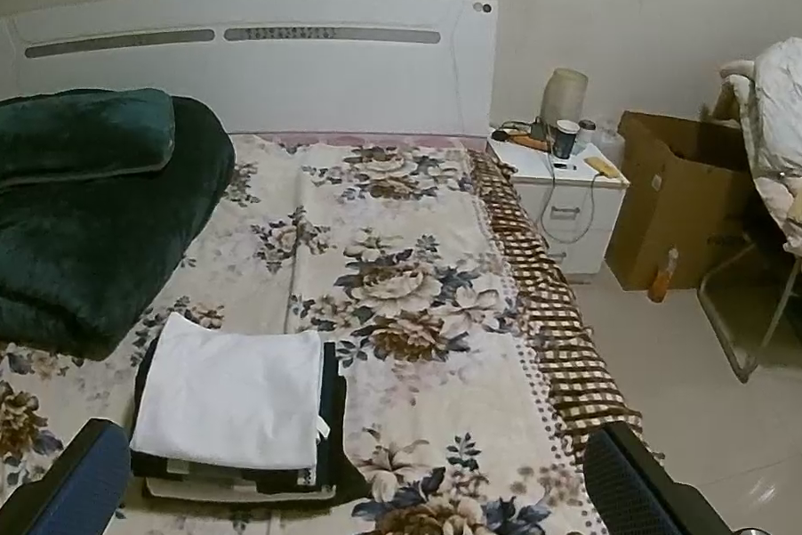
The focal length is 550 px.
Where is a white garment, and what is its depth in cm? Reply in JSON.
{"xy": [223, 399], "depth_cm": 66.0}
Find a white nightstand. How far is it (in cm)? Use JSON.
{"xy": [573, 206], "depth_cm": 165.5}
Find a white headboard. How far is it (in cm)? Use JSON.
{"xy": [277, 61], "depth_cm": 161.7}
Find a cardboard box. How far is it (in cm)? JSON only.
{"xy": [687, 170], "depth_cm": 154.3}
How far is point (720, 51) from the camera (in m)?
1.686
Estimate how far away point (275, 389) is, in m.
0.684
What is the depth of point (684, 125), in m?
1.881
